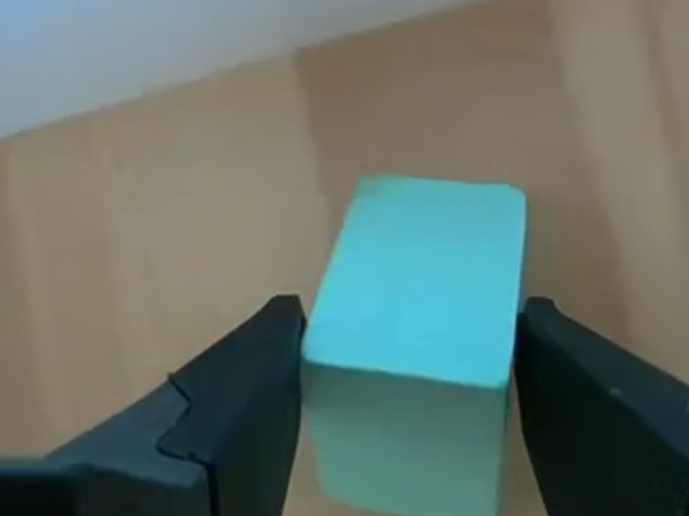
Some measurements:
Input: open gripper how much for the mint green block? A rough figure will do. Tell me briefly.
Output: 3 centimeters
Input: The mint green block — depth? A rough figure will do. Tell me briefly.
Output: 10 centimeters from the camera.
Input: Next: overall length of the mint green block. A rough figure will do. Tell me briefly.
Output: Best guess, 5 centimeters.
